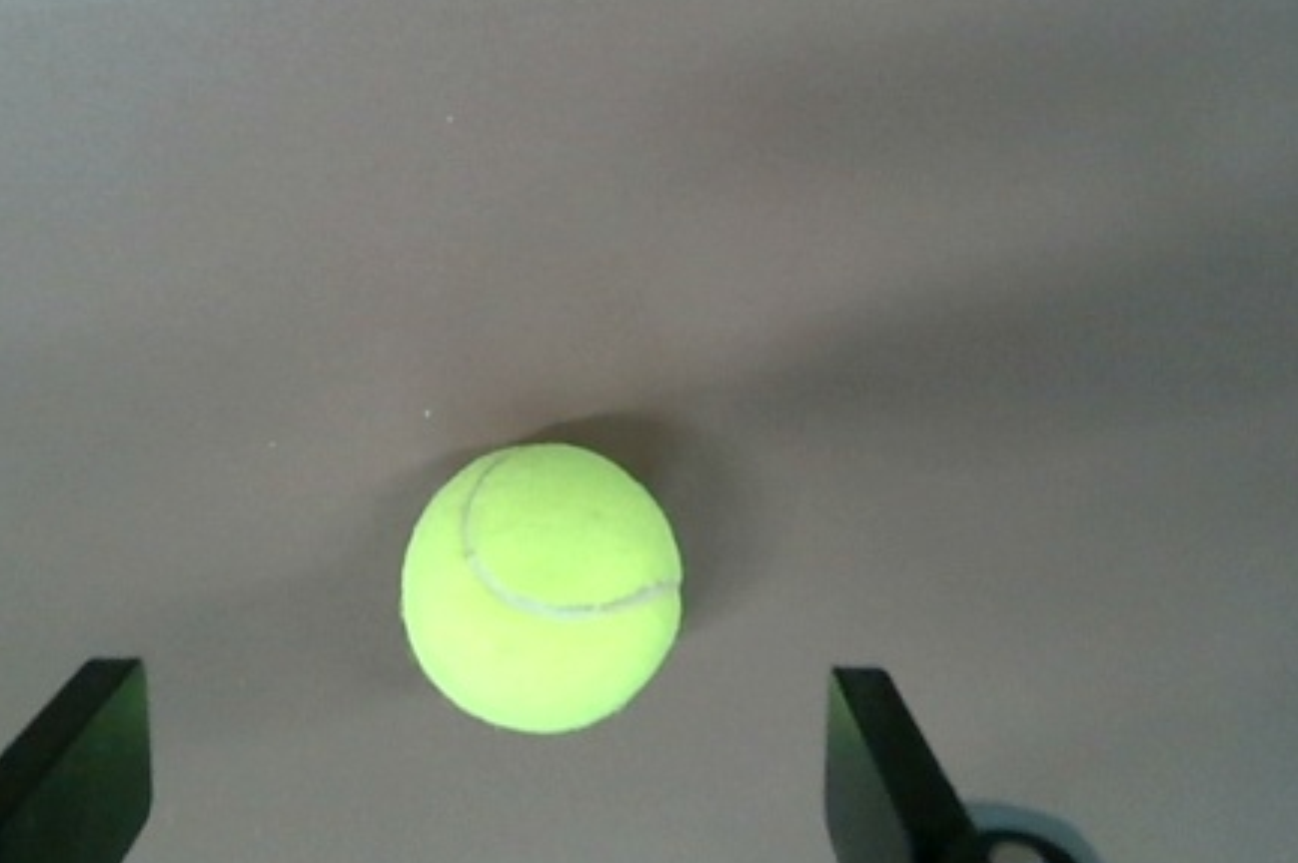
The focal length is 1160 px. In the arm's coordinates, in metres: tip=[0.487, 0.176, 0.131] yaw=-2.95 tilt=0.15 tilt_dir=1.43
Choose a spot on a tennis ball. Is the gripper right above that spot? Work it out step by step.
Tennis ball: pixel (544, 558)
Going straight down, the gripper lands at: (550, 376)
Offset right in the image ≈ 0.002 m
Offset up in the image ≈ -0.018 m
Image right, in the arm's axes = (cos(yaw), sin(yaw)) = (cos(-2.95), sin(-2.95)) = (-0.982, -0.190)
Image up, in the arm's axes = (-sin(yaw), cos(yaw)) = (0.190, -0.982)
Move = offset right × image right + offset up × image up = 0.002 × (-0.982, -0.190) + (-0.018) × (0.190, -0.982) = (-0.005, 0.017) m
Target = tip + move = (0.487, 0.176) + (-0.005, 0.017) = (0.482, 0.193) m
Distance to move = √((-0.005)² + 0.017²) = 0.018 m
Lined up (within 0.02 m)? 0.018 < 0.02, so yes
